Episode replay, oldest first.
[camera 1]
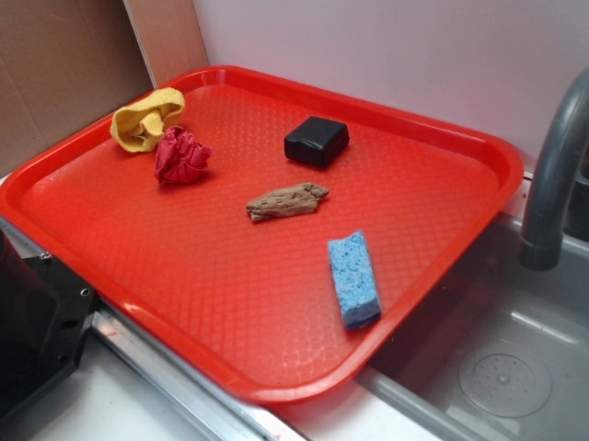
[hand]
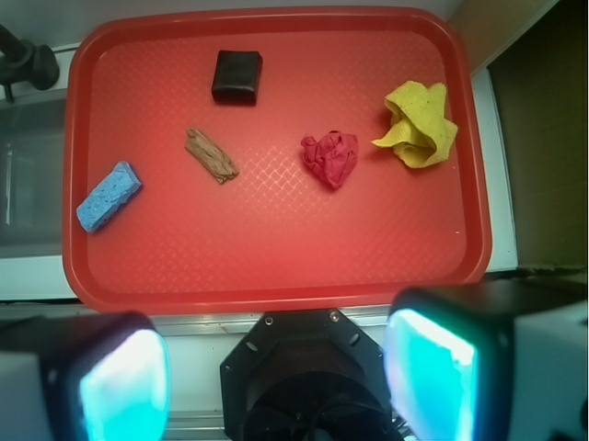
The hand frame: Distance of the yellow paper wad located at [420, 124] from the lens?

The yellow paper wad located at [420, 124] sits about 26.5 cm away.

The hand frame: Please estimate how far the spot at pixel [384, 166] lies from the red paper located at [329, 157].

About 6.6 cm.

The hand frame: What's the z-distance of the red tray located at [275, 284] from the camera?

The camera is 29.2 cm from the red tray located at [275, 284].

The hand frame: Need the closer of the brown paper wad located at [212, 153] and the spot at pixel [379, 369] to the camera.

The spot at pixel [379, 369], it seems.

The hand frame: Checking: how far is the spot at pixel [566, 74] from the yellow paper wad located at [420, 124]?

12.8 cm

